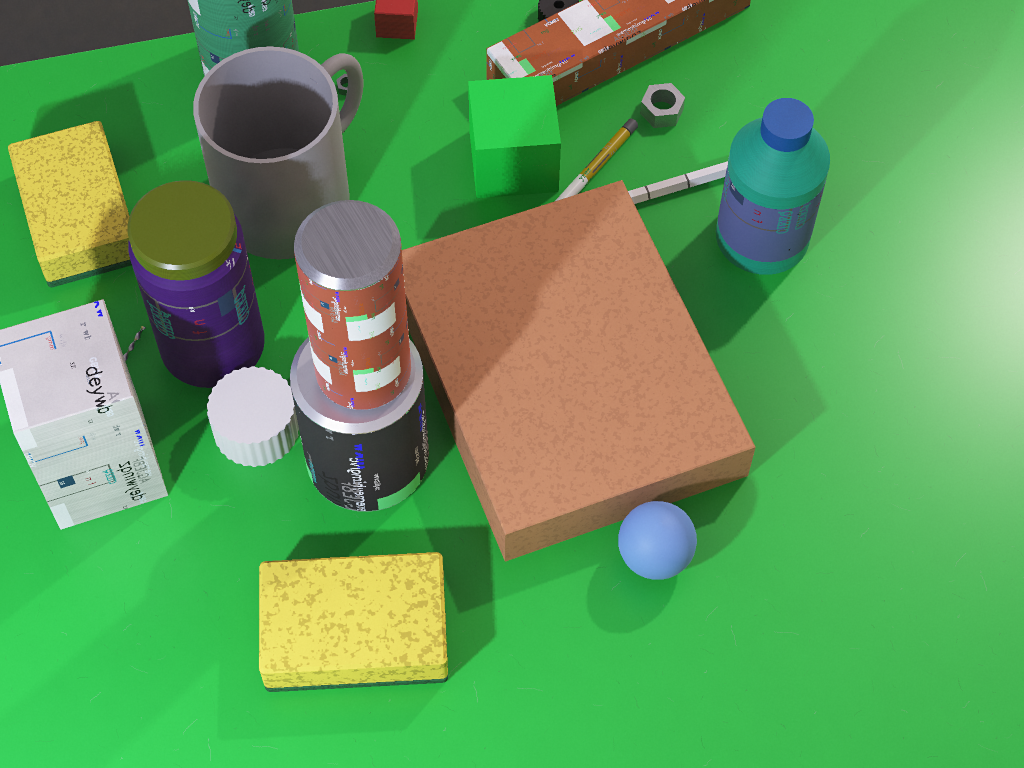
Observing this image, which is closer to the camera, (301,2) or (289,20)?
(289,20)

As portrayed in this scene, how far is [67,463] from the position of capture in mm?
1075

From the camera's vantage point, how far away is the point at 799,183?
3.766 ft

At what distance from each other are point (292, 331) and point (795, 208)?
0.32 metres

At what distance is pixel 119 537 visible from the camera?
1137mm

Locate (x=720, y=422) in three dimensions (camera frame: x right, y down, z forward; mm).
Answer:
(123, 23, 1131)

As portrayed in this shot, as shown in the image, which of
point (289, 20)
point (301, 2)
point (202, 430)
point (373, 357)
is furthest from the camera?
point (301, 2)

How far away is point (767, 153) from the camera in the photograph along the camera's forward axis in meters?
1.14

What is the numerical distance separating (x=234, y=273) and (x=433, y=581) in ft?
0.68

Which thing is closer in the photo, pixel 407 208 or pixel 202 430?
pixel 202 430

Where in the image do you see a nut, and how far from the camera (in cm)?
[666,96], 128.6 cm

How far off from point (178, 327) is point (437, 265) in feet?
0.55

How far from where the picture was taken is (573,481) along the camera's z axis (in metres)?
1.11

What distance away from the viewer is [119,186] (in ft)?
4.00

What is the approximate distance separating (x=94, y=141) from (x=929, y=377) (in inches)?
21.66

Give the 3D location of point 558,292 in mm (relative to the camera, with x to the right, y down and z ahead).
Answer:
(28, -56, 1173)

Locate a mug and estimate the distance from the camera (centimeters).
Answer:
[275, 123], 124.2 centimeters

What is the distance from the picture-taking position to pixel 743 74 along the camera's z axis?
1.30 metres

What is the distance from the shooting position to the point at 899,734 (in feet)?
3.55
